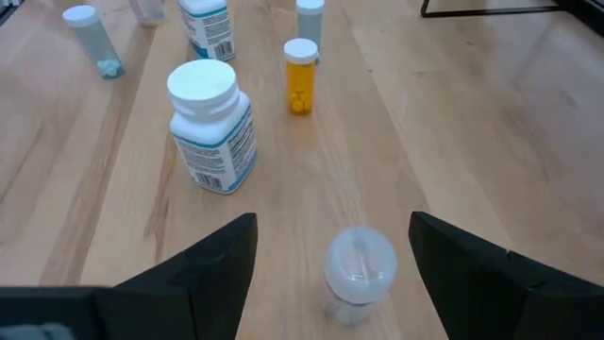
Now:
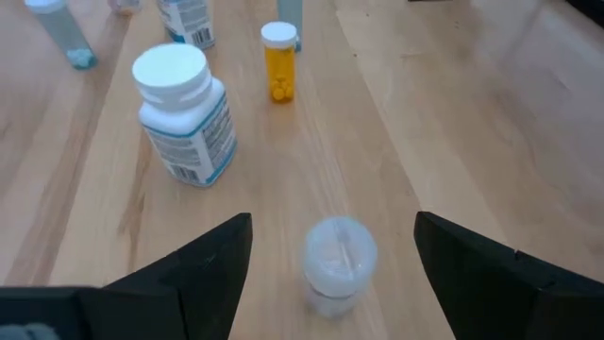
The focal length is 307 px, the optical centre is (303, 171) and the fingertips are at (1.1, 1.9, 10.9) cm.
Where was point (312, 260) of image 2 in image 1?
[334, 267]
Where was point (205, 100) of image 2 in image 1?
[232, 112]
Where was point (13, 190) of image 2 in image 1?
[46, 192]
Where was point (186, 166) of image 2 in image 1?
[211, 174]
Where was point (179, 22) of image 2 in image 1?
[204, 35]
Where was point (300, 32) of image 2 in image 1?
[319, 48]
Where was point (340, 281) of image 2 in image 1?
[360, 288]
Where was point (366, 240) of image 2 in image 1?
[387, 250]
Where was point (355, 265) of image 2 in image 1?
[375, 274]
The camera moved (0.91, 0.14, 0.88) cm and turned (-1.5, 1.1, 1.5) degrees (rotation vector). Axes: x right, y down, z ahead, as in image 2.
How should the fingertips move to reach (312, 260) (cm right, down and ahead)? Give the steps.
In image 1: (334, 267)
Lens distortion: small
With the camera's turn undone = (334, 267) rotated by (1.5, -1.1, -1.5) degrees = (330, 257)
Shift in x = 330 - 312 = 18 px
Pixels from centre = 330 - 303 = 27 px
Depth = (focal length · move right - pixels from centre · move ahead) / shift = (307 · 0.91 - 27 · 0.88) / 18 = (279.37 - 23.76) / 18 = 255.61 / 18 = 14.2 cm
Right of the camera = (x - centre x) · depth / focal length = (312 - 303) · 14.2 / 307 = 0.4 cm
Down from the camera = (y - centre y) · depth / focal length = (260 - 171) · 14.2 / 307 = 4.1 cm
Offset = (right, down, depth) - fingertips = (0.4, 4.1, 14.2) - (1.1, 1.9, 10.9) = (-0.7, 2.2, 3.3) cm
Is that point where the fingertips would close? no
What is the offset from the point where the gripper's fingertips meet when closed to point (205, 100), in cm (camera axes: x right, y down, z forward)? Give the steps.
In image 1: (232, 112)
Lens distortion: small
With the camera's turn undone = (232, 112) rotated by (1.5, -1.1, -1.5) degrees = (224, 105)
Shift in x = 224 - 205 = 19 px
Pixels from centre = 224 - 303 = -79 px
Depth = (focal length · move right - pixels from centre · move ahead) / shift = (307 · 0.91 - (-79) · 0.88) / 19 = (279.37 - (-69.52)) / 19 = 348.89 / 19 = 18.4 cm
Right of the camera = (x - centre x) · depth / focal length = (205 - 303) · 18.4 / 307 = -5.9 cm
Down from the camera = (y - centre y) · depth / focal length = (100 - 171) · 18.4 / 307 = -4.3 cm
Offset = (right, down, depth) - fingertips = (-5.9, -4.3, 18.4) - (1.1, 1.9, 10.9) = (-7.0, -6.2, 7.5) cm
Is that point where the fingertips would close? no
